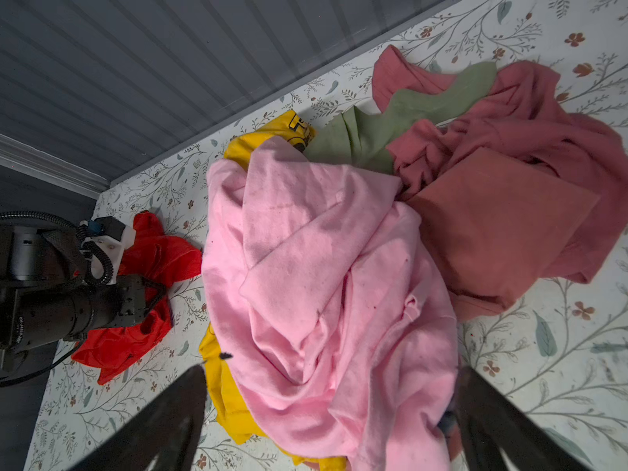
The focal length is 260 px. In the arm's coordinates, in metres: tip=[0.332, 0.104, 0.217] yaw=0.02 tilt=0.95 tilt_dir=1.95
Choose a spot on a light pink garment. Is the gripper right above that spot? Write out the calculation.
Light pink garment: at (314, 265)
Going straight down, the gripper lands at: (388, 366)
Gap right in the image ≈ -0.056 m
Gap up in the image ≈ 0.069 m
Image right, in the arm's axes = (cos(yaw), sin(yaw)) = (cos(0.02), sin(0.02)) = (1.000, 0.020)
Image up, in the arm's axes = (-sin(yaw), cos(yaw)) = (-0.020, 1.000)
Move = gap right × image right + gap up × image up = -0.056 × (1.000, 0.020) + 0.069 × (-0.020, 1.000) = (-0.057, 0.068) m
Goal = tip + move = (0.332, 0.104) + (-0.057, 0.068) = (0.275, 0.172) m
Distance to move = √((-0.057)² + 0.068²) = 0.089 m
Lined up (within 0.02 m)? 0.089 ≥ 0.02, so no
